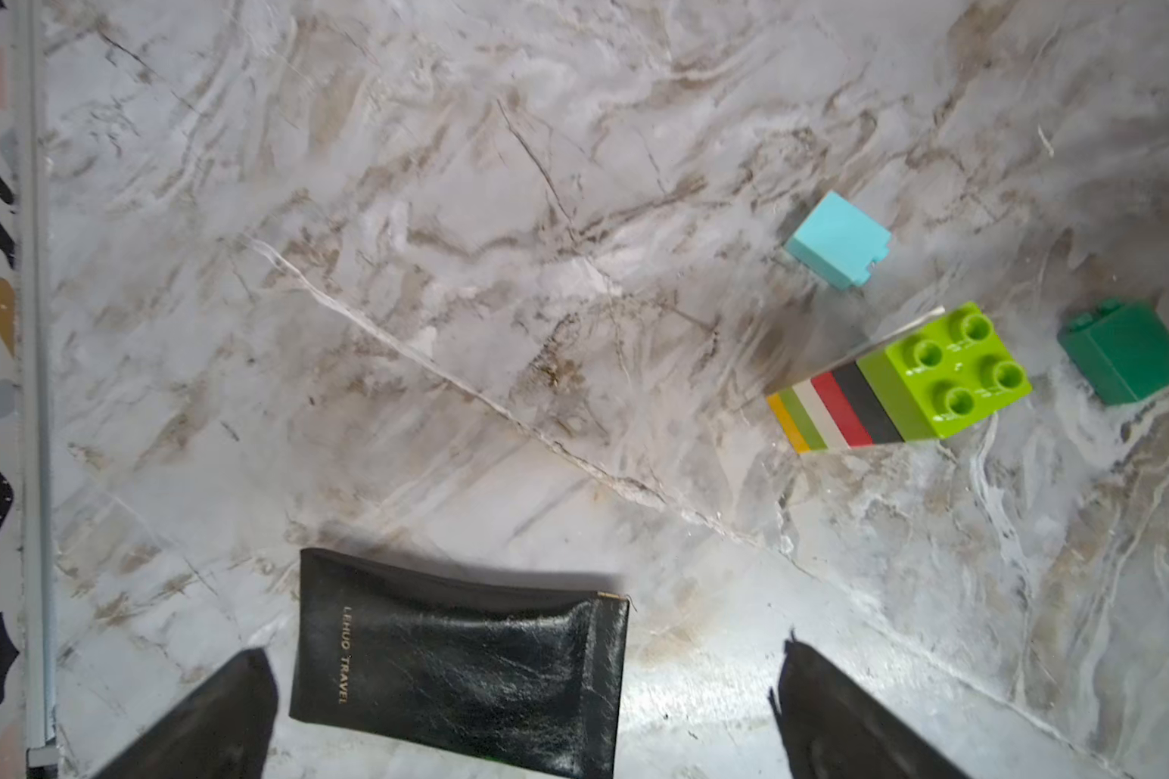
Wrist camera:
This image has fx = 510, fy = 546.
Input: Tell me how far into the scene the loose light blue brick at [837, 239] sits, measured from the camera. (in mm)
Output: About 276 mm from the camera.
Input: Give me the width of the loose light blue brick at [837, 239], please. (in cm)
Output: Best guess: 4.3 cm.
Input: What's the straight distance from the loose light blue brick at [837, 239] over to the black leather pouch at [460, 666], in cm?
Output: My estimate is 29.2 cm.
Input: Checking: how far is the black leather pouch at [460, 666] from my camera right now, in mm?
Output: It's roughly 262 mm from the lens.
